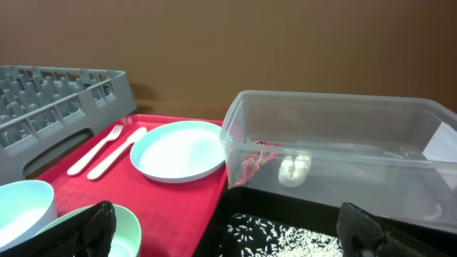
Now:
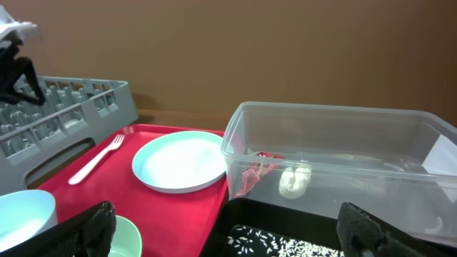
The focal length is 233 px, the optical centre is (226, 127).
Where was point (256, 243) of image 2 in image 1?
[256, 231]
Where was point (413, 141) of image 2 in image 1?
[414, 129]
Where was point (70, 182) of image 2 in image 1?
[68, 172]
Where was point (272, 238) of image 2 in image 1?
[271, 226]
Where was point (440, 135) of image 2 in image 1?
[442, 122]
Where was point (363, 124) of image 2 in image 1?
[363, 112]
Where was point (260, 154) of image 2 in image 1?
[260, 143]
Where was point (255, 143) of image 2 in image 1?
[255, 132]
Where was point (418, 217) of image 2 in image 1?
[417, 204]
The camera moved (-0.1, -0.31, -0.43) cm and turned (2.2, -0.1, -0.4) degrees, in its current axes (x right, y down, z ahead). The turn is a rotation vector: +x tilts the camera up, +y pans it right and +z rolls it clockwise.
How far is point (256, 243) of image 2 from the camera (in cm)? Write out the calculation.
In image 1: (256, 231)
Lens distortion: small
Without the rotation = (256, 231) rotated by (-2.2, 0.1, 0.4) degrees = (256, 242)
Shift in y = 242 - 243 = -1 px, too small to triangulate
Depth by eye ≈ 28.5 cm
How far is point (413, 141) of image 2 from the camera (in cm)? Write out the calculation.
In image 1: (414, 129)
Lens distortion: small
Without the rotation = (414, 129) rotated by (-2.2, 0.1, 0.4) degrees = (415, 139)
Shift in x = 415 - 413 = 2 px, too small to triangulate
Depth by eye ≈ 38.5 cm
